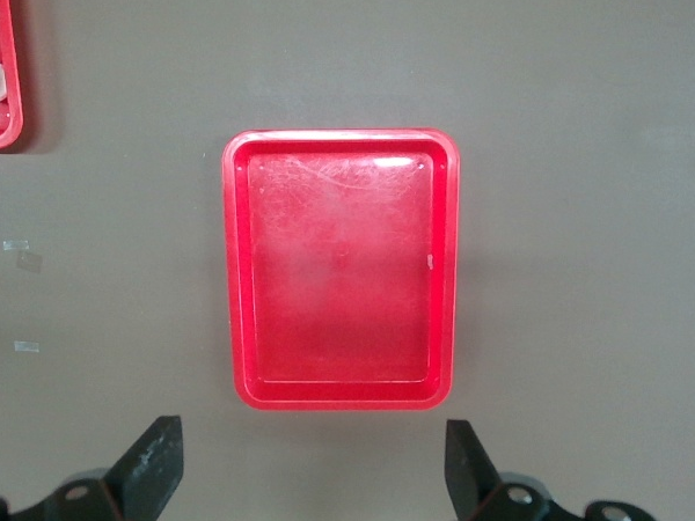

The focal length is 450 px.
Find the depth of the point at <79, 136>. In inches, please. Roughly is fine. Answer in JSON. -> {"estimate_in": 21}
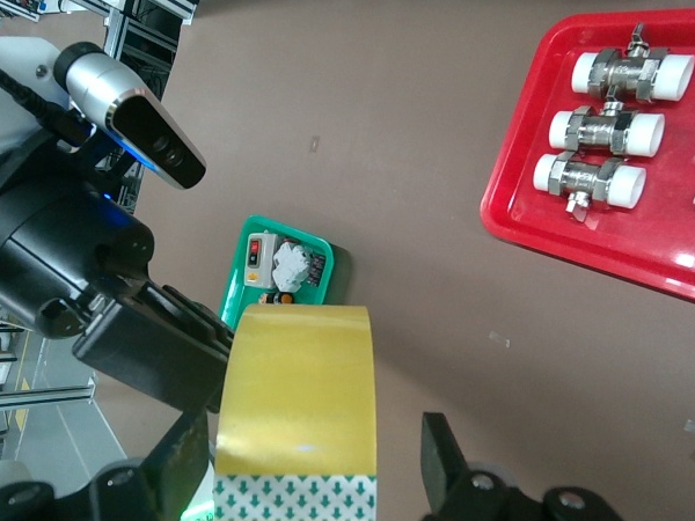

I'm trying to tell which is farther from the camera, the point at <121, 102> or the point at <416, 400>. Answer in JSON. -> {"estimate": "point at <416, 400>"}
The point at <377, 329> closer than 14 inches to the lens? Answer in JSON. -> {"estimate": false}
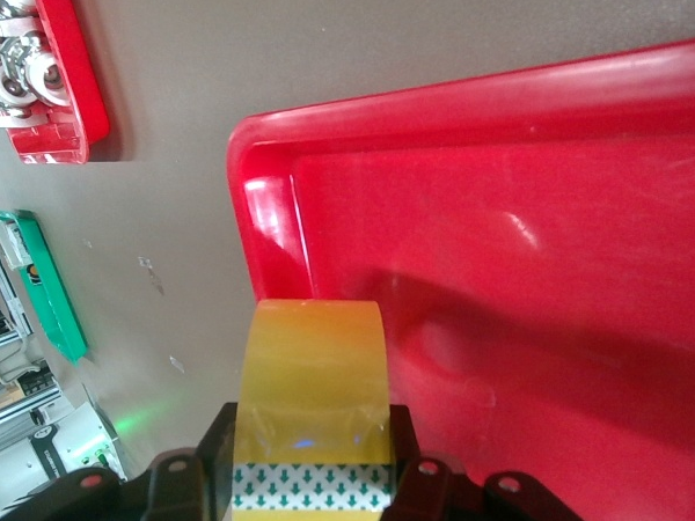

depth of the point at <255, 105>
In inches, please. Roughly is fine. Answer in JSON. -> {"estimate_in": 10}
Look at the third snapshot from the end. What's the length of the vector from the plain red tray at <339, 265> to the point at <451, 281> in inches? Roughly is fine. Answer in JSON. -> {"estimate_in": 5}
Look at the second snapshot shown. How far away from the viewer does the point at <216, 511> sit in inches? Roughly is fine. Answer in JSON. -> {"estimate_in": 6}
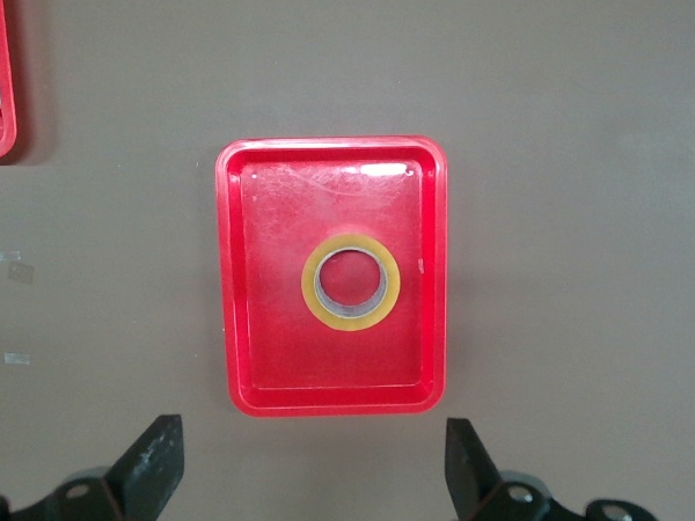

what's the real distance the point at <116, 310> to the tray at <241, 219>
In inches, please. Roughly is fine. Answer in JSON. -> {"estimate_in": 8}
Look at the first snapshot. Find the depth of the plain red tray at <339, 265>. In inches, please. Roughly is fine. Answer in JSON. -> {"estimate_in": 22}
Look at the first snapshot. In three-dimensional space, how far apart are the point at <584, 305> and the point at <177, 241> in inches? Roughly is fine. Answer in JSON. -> {"estimate_in": 20}
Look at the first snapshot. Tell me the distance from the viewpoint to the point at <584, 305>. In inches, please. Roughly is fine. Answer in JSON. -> {"estimate_in": 22}
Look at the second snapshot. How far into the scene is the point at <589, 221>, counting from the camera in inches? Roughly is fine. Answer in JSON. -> {"estimate_in": 20}
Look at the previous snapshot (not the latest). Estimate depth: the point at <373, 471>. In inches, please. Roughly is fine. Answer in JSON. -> {"estimate_in": 6}
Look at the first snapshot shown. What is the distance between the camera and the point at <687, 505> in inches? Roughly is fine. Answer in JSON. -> {"estimate_in": 23}
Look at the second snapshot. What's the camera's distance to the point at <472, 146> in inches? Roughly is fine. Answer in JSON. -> {"estimate_in": 24}
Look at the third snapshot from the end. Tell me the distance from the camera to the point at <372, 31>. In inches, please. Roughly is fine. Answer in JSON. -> {"estimate_in": 30}
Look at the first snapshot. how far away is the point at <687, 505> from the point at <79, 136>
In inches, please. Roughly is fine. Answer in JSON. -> {"estimate_in": 36}
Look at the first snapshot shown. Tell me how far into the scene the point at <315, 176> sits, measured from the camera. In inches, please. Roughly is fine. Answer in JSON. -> {"estimate_in": 21}
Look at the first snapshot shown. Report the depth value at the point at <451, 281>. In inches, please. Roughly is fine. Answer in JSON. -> {"estimate_in": 21}
